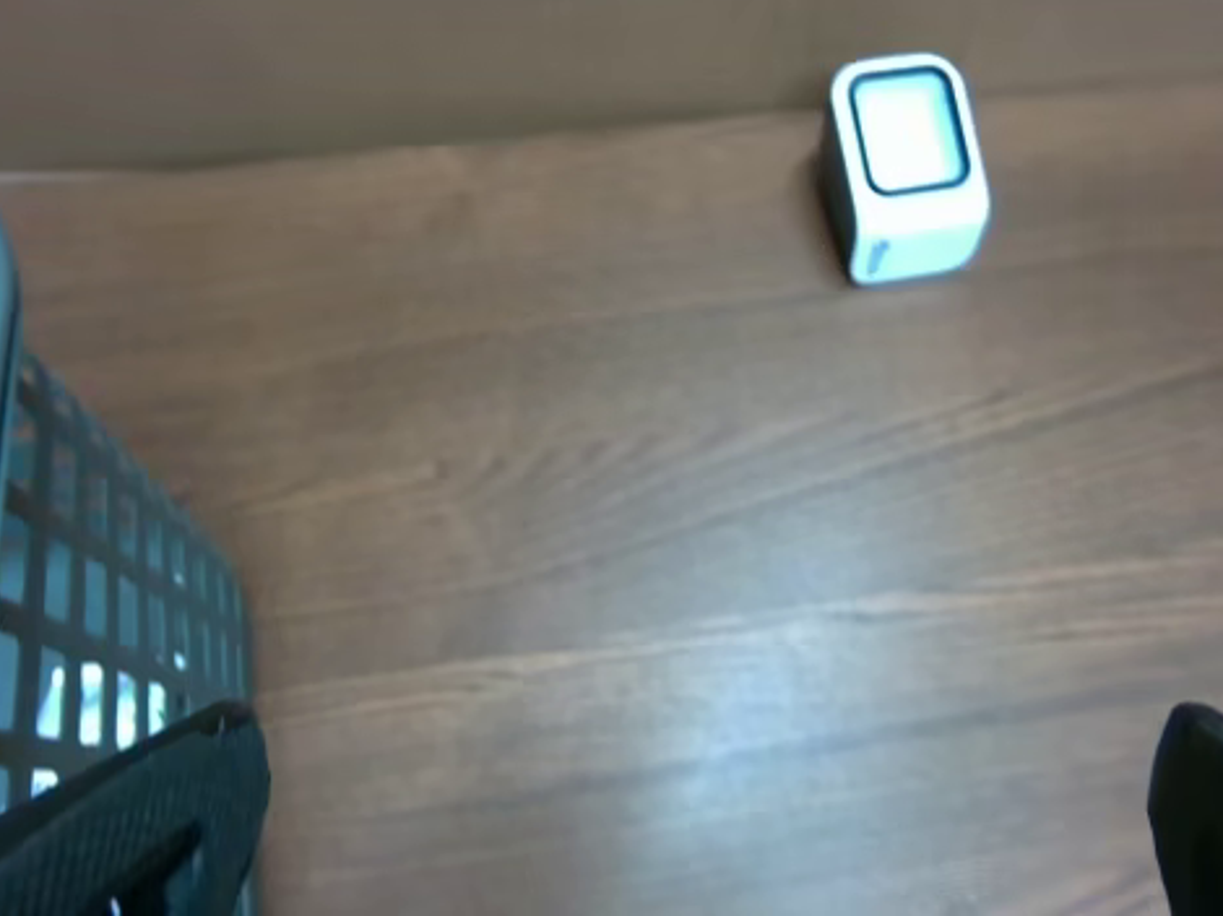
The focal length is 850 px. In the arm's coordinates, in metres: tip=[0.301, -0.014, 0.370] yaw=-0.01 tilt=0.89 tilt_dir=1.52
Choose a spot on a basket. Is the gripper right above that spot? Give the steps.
Basket: at (50, 602)
Going straight down, the gripper lands at: (644, 819)
Error right in the image ≈ -0.192 m
Error up in the image ≈ 0.055 m
Image right, in the arm's axes = (cos(yaw), sin(yaw)) = (cos(-0.01), sin(-0.01)) = (1.000, -0.010)
Image up, in the arm's axes = (-sin(yaw), cos(yaw)) = (0.010, 1.000)
Move = error right × image right + error up × image up = -0.192 × (1.000, -0.010) + 0.055 × (0.010, 1.000) = (-0.191, 0.057) m
New position = tip + move = (0.301, -0.014) + (-0.191, 0.057) = (0.110, 0.043) m
Distance to move = √((-0.191)² + 0.057²) = 0.199 m
Lined up (within 0.02 m)? 0.199 ≥ 0.02, so no
